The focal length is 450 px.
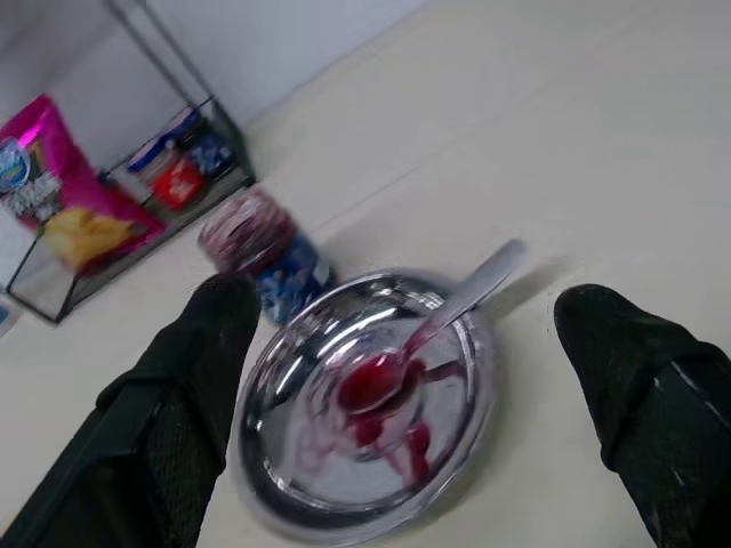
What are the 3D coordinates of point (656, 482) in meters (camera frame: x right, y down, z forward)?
(0.046, 0.032, 0.069)

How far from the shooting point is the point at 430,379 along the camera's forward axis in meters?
0.218

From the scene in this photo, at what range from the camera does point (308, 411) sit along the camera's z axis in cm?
25.7

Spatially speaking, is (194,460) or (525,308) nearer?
(194,460)

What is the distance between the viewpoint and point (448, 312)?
22.5 cm

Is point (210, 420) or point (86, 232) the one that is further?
point (86, 232)

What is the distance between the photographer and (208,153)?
0.558 m

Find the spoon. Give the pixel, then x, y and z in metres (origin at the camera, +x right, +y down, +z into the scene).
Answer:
(475, 290), at (0.058, 0.007, 0.226)

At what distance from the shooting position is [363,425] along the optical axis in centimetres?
23.2

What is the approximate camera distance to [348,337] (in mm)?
272

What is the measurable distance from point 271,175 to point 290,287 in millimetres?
258

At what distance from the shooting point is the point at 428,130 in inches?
15.93

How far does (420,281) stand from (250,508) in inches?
5.52

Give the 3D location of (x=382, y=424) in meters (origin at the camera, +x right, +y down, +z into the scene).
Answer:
(0.011, 0.074, 0.225)

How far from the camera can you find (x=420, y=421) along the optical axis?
0.678 feet

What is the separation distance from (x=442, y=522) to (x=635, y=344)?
14.0 centimetres

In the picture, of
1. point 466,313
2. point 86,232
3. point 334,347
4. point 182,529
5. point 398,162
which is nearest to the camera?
point 182,529

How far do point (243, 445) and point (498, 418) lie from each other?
13.2 cm
